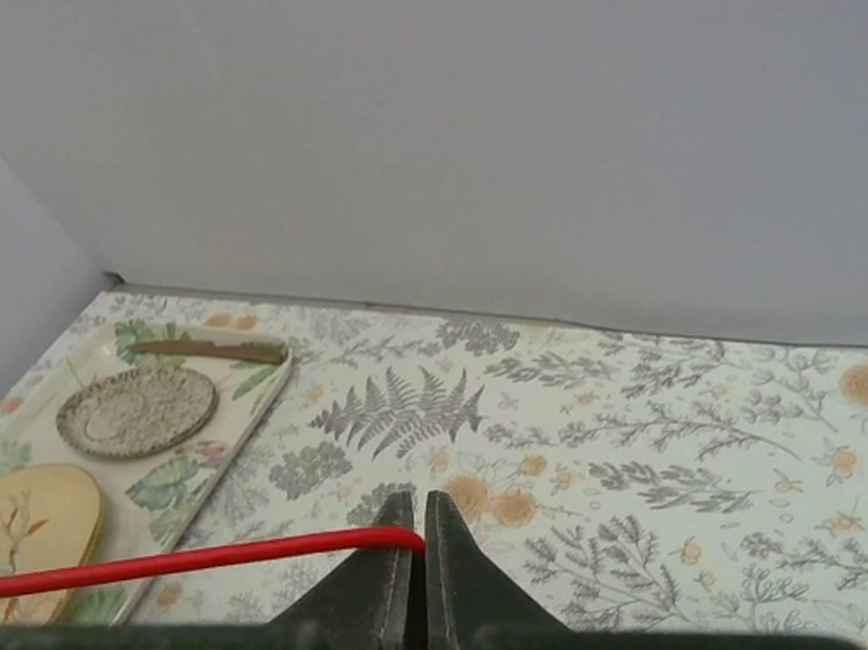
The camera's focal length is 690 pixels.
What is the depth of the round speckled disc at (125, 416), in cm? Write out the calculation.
Physical span ~ 16.0 cm
Edges: (64, 437), (214, 387)
Span in the image = sqrt((214 - 64)**2 + (437 - 387)**2) = 158 px
Distance from the camera = focal length * physical span / span in the image = 690 * 16.0 / 158 = 69.9 cm
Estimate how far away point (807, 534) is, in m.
0.408
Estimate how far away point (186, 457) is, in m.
0.610
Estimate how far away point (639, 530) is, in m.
0.443
